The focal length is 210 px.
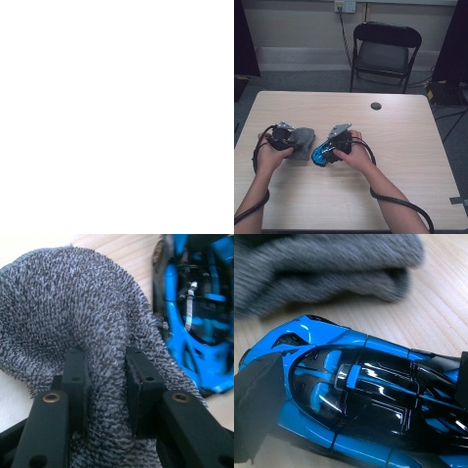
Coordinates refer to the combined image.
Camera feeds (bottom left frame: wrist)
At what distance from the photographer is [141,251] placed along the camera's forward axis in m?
0.207

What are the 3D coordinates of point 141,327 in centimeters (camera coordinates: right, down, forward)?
(1.1, -1.1, 10.8)

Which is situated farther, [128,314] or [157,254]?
[157,254]

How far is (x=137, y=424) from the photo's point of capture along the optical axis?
7.8 centimetres

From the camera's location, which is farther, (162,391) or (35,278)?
(35,278)

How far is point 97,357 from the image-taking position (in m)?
0.090

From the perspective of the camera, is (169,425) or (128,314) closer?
(169,425)

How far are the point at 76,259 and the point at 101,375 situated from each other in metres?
0.060

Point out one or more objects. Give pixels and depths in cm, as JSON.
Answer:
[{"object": "blue toy car", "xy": [208, 317], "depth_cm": 15.9}]

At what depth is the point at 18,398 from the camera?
0.429 ft

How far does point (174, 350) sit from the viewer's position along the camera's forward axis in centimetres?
14.4

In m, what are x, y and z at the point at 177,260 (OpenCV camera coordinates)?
(0.045, -0.069, 0.171)

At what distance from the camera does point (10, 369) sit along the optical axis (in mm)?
96

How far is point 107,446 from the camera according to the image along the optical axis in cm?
8.0

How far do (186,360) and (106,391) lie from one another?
0.081 meters

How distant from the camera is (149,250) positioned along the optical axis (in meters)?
0.210

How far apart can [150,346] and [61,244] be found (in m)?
0.142

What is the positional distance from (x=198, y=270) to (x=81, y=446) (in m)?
0.147
